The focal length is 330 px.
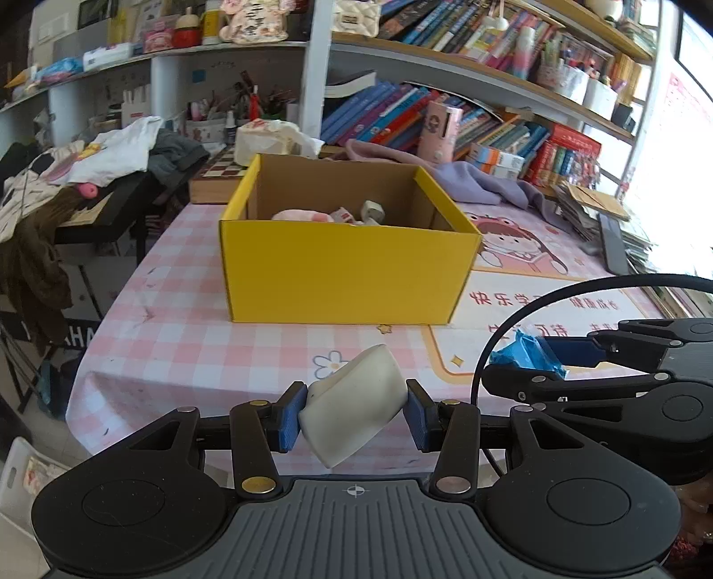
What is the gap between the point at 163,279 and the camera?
367 mm

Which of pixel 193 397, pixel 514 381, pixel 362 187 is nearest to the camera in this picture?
pixel 514 381

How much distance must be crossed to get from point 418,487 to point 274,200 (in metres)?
0.464

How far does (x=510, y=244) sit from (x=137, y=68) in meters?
1.201

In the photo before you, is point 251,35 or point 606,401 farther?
point 251,35

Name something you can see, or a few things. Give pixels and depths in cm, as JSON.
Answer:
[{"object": "white block", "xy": [352, 405], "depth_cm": 12.7}, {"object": "worktop", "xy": [178, 339], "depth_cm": 30.3}, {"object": "yellow box", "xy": [348, 276], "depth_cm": 30.9}]

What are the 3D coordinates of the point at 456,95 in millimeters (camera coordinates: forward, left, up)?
(699, -253, 547)

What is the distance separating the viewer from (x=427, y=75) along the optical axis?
783 millimetres

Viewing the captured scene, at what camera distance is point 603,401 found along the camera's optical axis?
0.331ft

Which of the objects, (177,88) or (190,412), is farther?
(177,88)

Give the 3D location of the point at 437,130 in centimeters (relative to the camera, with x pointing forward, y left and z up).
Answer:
(68.0, -18.6, 41.4)

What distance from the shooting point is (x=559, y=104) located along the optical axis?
668 millimetres

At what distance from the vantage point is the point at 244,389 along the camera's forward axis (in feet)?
0.901

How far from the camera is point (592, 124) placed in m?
0.752

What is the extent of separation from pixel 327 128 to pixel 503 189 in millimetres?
461

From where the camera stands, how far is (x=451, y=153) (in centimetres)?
73.4

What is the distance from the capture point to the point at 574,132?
0.761 metres

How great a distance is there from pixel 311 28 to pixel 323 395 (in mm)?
745
